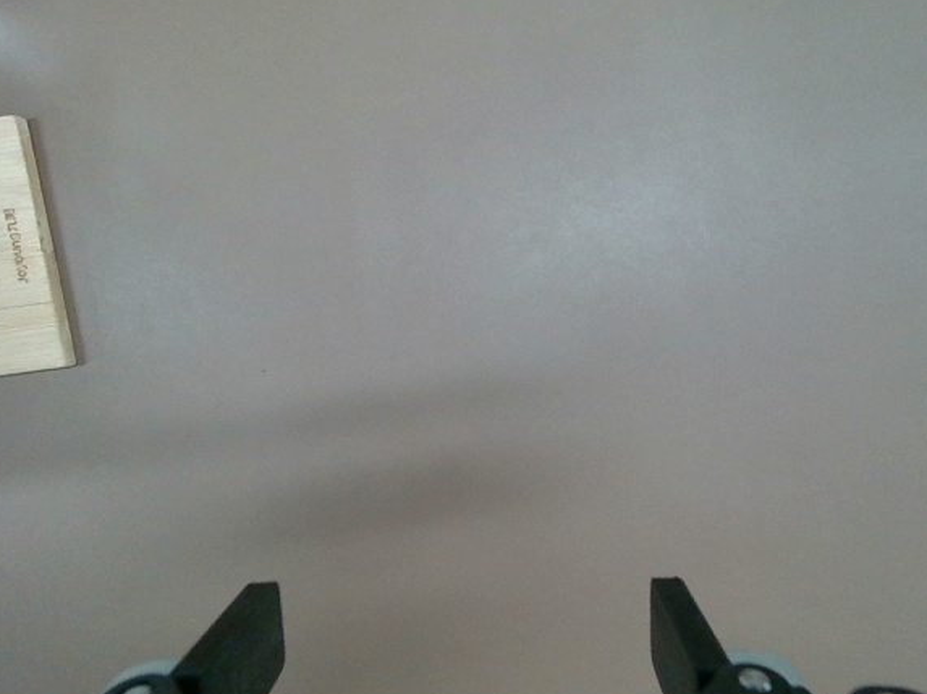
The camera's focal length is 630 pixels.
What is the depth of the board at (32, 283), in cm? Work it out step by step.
True size ≈ 21.7 cm
Opposite edges: (32, 143), (32, 371)
Size in the image = 371 - 143 = 228 px
Distance from the camera = focal length · true size / size in the image = 630 · 21.7 / 228 = 60.0 cm
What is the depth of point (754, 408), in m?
0.602
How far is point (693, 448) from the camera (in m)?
0.608
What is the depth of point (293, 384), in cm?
61.1
